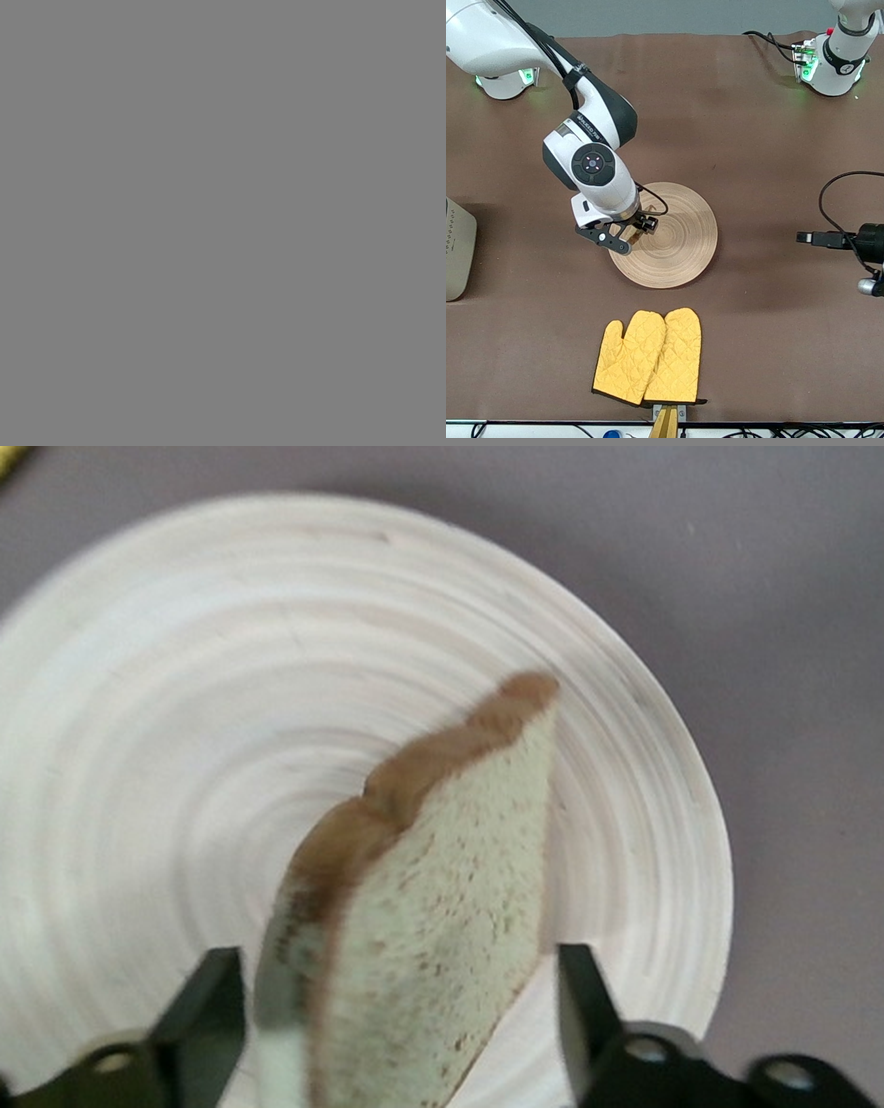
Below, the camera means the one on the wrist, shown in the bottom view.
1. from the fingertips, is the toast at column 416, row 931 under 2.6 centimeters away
Yes.
